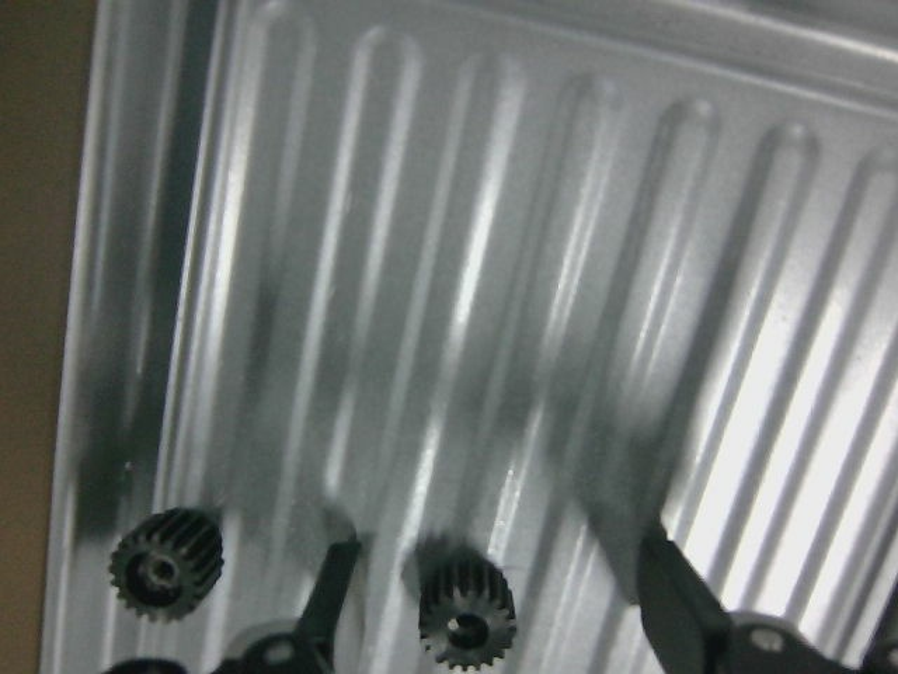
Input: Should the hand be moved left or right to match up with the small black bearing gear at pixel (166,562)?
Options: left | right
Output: left
